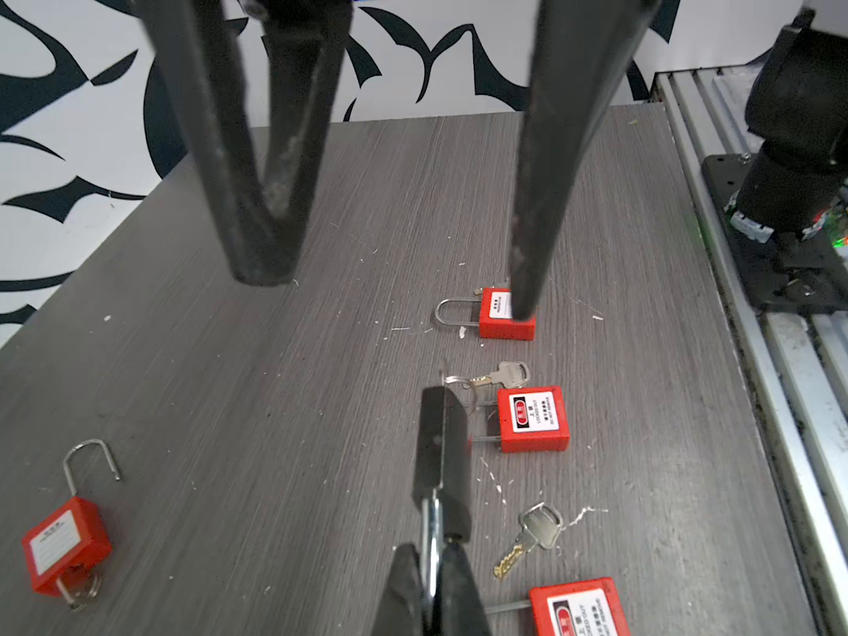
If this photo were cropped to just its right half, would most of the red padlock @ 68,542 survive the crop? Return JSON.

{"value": "no"}

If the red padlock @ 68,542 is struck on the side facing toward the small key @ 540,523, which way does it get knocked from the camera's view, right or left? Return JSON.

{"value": "left"}

